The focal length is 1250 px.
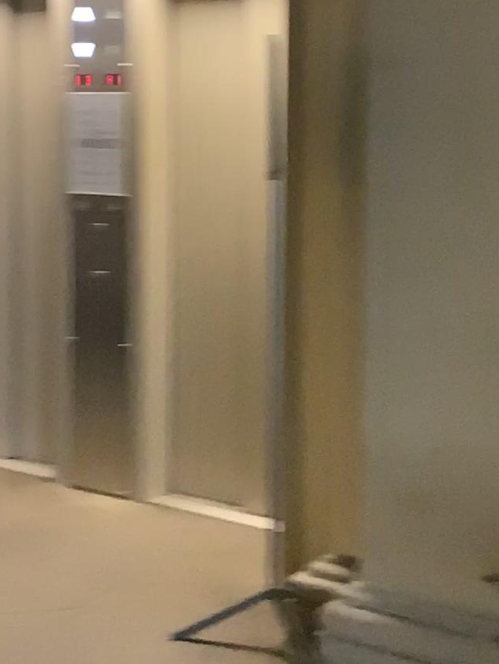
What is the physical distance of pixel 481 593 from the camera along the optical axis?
11.3 ft

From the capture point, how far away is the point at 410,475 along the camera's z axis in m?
3.51

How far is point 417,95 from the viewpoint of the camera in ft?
10.9

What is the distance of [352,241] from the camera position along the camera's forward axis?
3622mm

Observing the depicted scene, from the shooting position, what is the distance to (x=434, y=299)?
11.1 feet

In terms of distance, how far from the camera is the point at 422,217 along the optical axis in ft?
11.1

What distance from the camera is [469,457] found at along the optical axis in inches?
134

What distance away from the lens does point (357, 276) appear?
3571 mm
